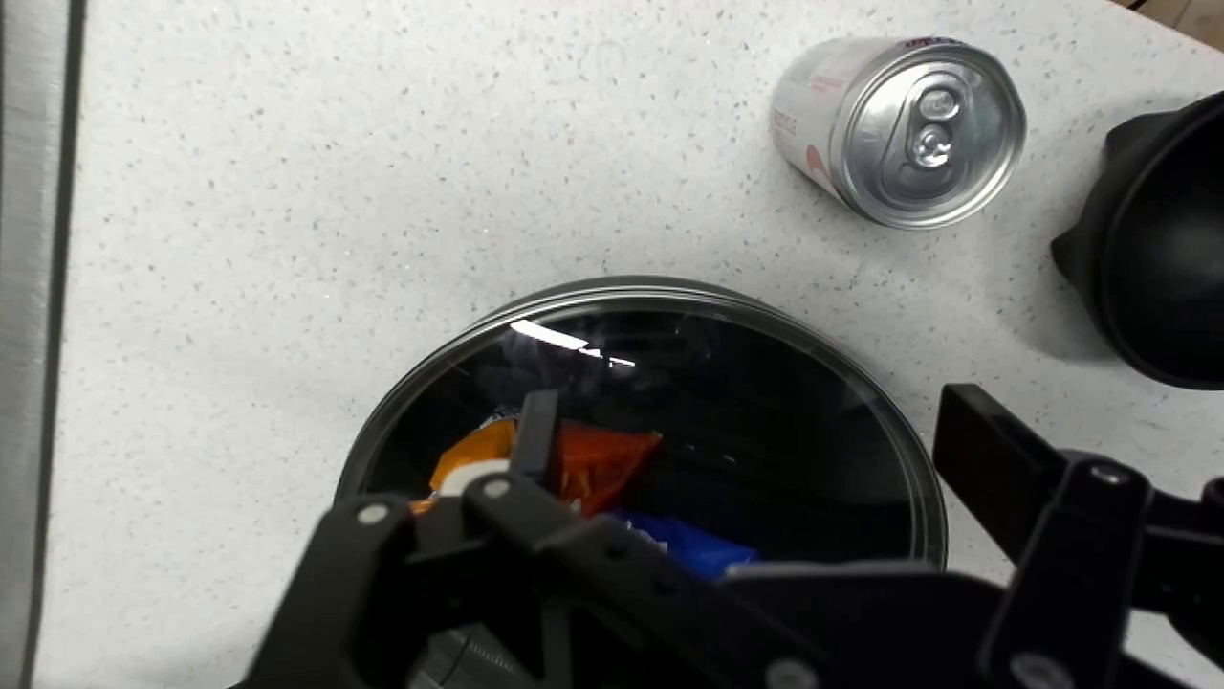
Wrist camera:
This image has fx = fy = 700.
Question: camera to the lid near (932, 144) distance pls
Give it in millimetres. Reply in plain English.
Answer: The z-distance from the camera to the lid near (932, 144) is 207 mm.

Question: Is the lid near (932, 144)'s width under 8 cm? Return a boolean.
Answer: true

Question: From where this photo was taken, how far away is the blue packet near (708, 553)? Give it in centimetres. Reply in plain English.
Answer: In this image, the depth of the blue packet near (708, 553) is roughly 37.2 cm.

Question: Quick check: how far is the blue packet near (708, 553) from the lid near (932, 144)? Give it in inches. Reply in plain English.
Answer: The vector from the blue packet near (708, 553) to the lid near (932, 144) has a length of 9.5 in.

